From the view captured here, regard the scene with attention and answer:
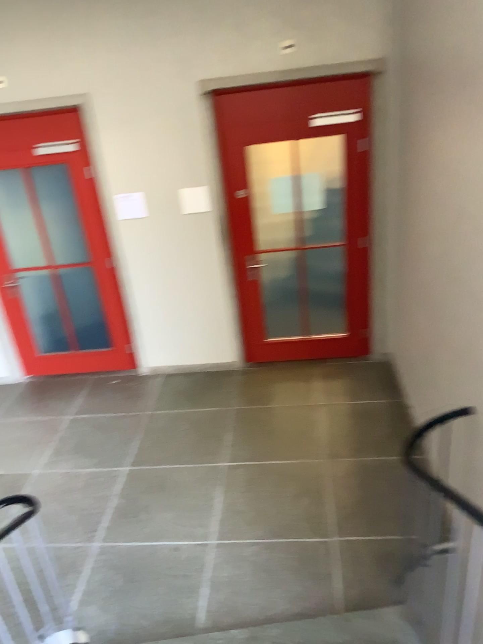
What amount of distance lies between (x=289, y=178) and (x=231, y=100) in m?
0.74

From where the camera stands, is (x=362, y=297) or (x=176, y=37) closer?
(x=176, y=37)

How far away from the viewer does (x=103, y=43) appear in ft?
12.8

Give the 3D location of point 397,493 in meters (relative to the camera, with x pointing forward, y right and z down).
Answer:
(3.38, 0.98, 1.10)

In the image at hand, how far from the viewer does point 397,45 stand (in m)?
3.68

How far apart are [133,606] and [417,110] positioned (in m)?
3.31

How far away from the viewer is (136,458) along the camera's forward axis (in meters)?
3.98

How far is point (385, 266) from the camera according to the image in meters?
4.46

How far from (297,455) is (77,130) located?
3022 mm

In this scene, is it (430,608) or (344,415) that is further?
(344,415)

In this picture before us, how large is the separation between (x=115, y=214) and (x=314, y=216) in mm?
1653

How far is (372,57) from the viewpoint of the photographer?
3.81m

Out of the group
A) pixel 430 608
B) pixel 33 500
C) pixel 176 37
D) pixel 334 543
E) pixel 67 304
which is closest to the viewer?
pixel 33 500

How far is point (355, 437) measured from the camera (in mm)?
3912

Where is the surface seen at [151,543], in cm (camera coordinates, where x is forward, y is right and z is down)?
(324, -55, 135)

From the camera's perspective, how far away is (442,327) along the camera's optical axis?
3.05m

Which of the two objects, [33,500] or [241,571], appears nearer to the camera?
[33,500]

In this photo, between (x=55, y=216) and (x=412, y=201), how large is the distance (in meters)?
2.93

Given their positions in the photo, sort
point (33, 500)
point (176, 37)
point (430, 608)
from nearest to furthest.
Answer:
1. point (33, 500)
2. point (430, 608)
3. point (176, 37)

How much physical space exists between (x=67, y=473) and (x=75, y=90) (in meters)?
2.86

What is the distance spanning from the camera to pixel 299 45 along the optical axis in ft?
12.5

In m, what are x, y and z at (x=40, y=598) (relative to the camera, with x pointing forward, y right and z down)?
(2.82, -1.07, 1.47)

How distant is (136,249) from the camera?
180 inches
